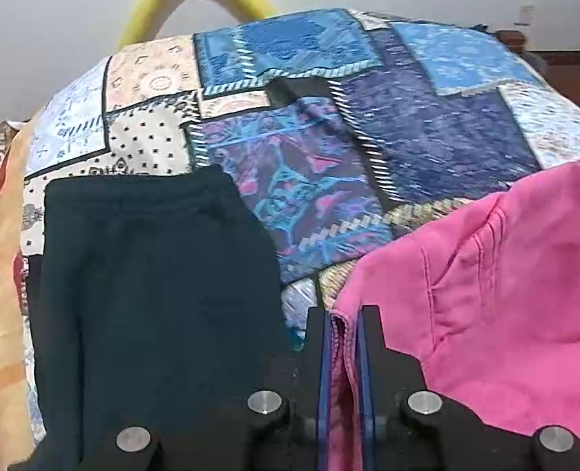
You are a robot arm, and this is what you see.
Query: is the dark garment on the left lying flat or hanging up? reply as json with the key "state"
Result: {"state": "lying flat"}
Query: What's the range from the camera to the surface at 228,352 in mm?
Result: 290 mm
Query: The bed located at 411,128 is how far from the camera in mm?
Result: 495 mm
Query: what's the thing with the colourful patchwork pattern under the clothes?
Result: a patchwork quilt or bedspread
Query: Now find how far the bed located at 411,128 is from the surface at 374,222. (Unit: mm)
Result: 179 mm
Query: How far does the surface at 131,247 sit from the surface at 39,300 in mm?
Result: 93 mm
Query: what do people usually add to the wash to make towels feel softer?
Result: fabric softener
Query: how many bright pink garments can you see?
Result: just one
